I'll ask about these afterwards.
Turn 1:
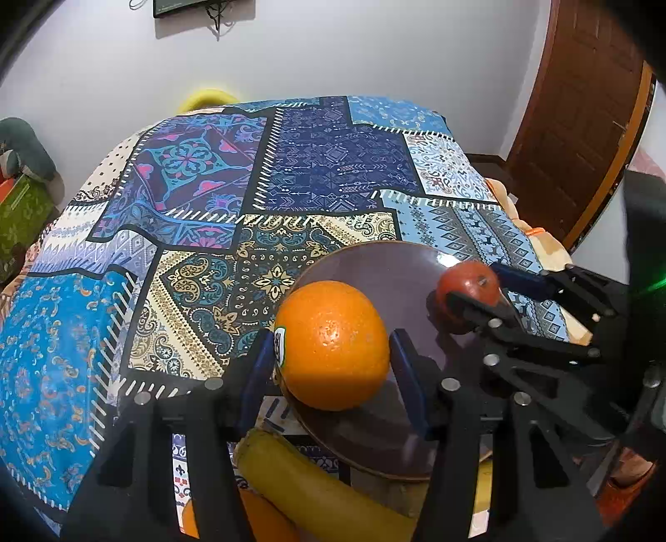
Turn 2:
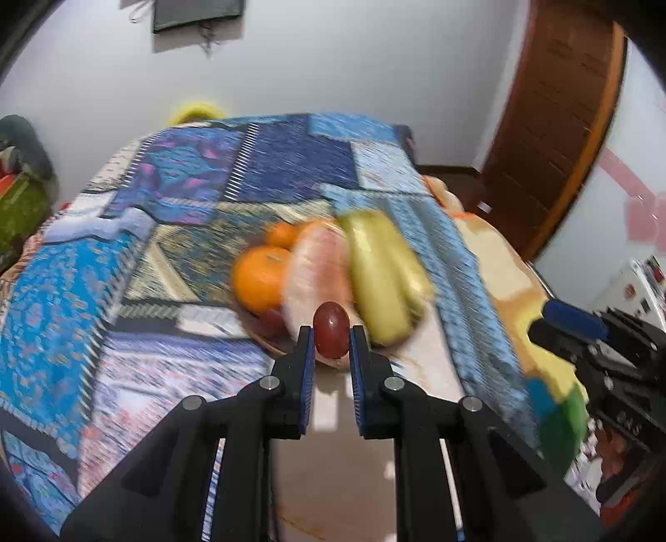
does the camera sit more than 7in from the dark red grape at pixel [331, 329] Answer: No.
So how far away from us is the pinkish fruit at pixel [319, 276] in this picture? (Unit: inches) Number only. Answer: 6.8
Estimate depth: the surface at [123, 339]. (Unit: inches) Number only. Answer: 6.7
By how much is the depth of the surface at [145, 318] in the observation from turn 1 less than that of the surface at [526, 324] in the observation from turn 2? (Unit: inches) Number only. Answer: 3.3
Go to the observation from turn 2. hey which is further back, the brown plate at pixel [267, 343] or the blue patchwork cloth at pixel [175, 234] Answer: blue patchwork cloth
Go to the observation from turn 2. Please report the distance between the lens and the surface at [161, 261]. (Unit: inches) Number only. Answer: 9.4
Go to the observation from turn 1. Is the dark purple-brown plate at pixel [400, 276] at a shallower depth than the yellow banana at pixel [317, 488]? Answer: No.
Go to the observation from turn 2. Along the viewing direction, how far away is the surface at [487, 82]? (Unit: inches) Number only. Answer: 49.1
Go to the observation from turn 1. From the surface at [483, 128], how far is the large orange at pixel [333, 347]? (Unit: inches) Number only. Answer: 79.0
